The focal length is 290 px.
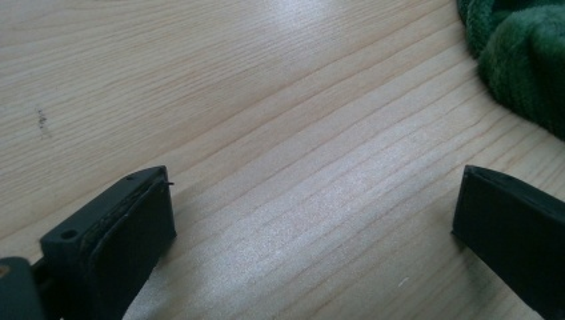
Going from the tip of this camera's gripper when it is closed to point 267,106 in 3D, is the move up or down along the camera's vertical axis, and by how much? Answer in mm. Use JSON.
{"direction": "up", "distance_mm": 30}

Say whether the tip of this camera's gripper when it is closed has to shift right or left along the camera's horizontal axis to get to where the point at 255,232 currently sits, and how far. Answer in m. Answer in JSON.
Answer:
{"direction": "left", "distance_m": 0.019}

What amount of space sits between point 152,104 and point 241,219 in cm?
6.3

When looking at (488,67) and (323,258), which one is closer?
(323,258)

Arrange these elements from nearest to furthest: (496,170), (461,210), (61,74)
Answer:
1. (461,210)
2. (496,170)
3. (61,74)

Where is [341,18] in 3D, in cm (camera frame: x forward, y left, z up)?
(14.0, -2.9, 6.9)

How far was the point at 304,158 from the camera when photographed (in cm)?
10.7

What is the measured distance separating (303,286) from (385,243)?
0.098 ft

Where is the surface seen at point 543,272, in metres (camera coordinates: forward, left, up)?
(0.062, -0.056, -0.024)

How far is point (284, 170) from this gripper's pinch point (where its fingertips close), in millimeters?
13

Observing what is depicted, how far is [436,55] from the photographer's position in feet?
0.42

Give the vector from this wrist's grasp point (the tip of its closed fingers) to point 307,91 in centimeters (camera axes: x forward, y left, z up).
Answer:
(0.7, -0.1, 3.6)

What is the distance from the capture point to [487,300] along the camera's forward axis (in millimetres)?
85

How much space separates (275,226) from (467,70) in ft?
0.35

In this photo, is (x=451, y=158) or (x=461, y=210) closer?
(x=461, y=210)

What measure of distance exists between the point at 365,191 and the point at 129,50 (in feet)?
0.40

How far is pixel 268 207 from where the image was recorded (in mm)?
99

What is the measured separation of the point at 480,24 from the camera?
127mm

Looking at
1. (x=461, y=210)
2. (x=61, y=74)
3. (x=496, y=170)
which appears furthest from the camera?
(x=61, y=74)

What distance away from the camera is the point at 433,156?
107 millimetres

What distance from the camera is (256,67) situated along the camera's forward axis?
127 millimetres

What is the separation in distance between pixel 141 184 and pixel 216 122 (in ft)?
0.16

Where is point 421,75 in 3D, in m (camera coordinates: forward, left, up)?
(0.124, -0.060, 0.037)

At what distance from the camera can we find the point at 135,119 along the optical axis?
11.6 centimetres

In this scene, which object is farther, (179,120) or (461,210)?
(179,120)

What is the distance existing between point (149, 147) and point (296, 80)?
65 millimetres

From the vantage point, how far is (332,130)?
11.2cm
